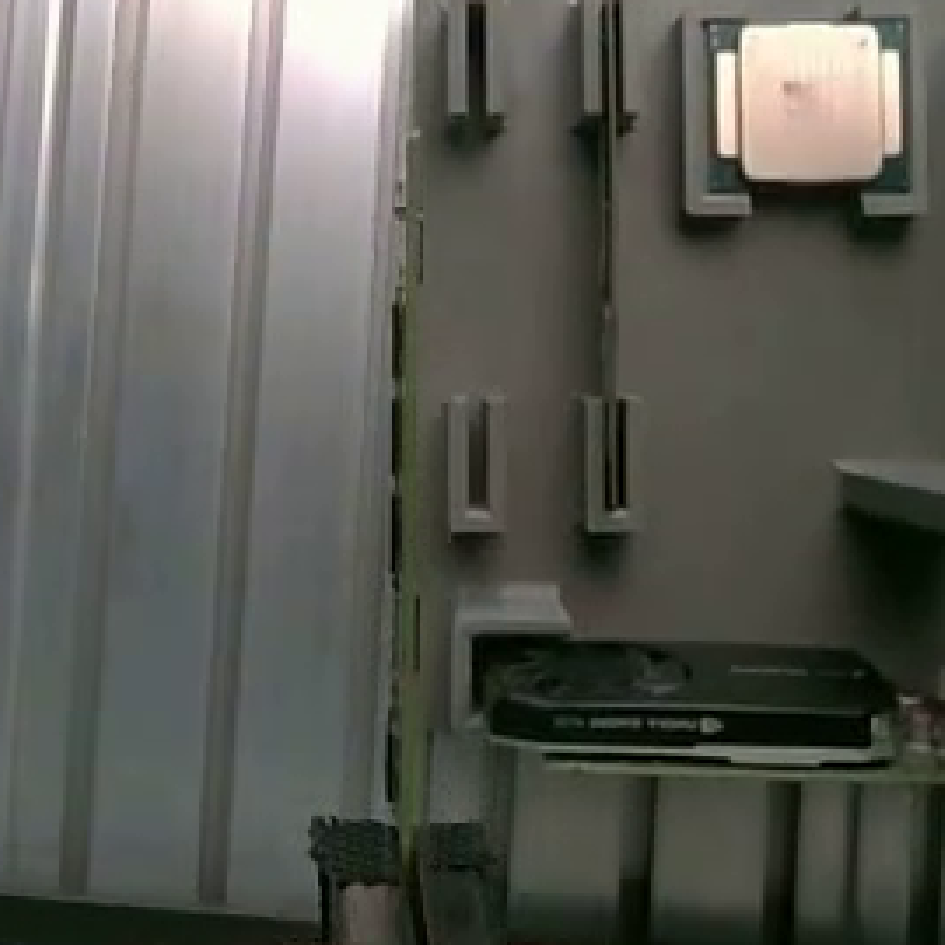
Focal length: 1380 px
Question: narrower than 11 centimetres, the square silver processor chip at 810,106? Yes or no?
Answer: Yes

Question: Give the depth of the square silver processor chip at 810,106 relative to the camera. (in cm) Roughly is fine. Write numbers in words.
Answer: Thirty-seven centimetres

